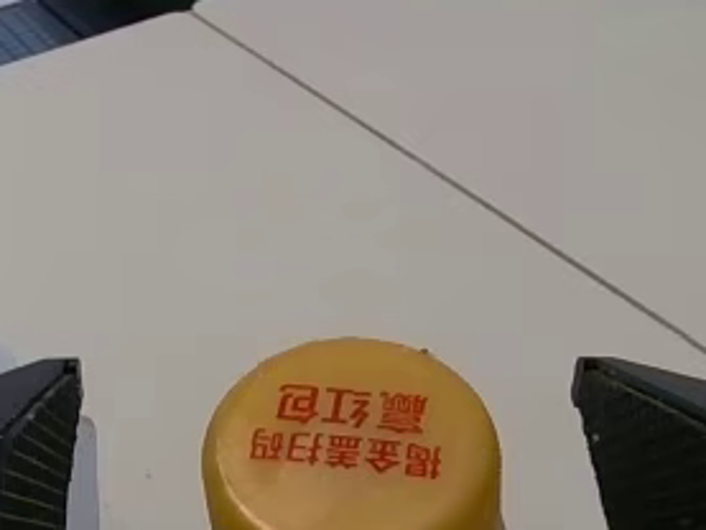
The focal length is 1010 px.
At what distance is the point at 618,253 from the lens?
372 mm

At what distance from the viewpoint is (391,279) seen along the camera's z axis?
0.366m

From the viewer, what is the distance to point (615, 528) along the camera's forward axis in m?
0.097

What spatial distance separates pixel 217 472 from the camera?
0.093 meters

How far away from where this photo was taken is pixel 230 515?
0.091 meters

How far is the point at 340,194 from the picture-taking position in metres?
0.414

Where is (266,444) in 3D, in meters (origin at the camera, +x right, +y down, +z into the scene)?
(-0.008, 0.017, 0.094)

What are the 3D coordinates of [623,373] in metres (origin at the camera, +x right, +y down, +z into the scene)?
(0.025, 0.010, 0.098)

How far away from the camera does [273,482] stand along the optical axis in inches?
3.59

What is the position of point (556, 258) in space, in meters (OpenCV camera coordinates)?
(0.072, -0.002, 0.371)

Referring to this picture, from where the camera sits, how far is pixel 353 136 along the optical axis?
17.81 inches

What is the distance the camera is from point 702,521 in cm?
8.2
